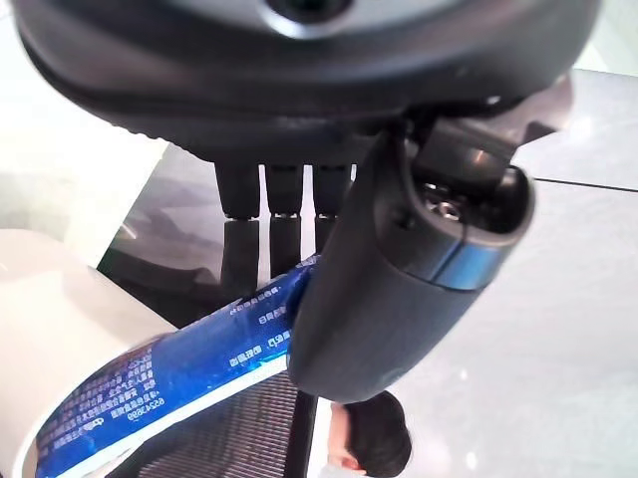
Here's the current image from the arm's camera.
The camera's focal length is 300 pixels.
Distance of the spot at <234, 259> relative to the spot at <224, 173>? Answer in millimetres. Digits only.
37
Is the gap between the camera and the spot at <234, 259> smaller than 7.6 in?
Yep.
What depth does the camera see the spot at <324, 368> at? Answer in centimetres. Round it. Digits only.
8
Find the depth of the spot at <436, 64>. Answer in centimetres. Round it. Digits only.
4
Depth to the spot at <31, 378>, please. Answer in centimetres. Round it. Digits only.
10
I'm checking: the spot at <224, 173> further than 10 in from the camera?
Nope.
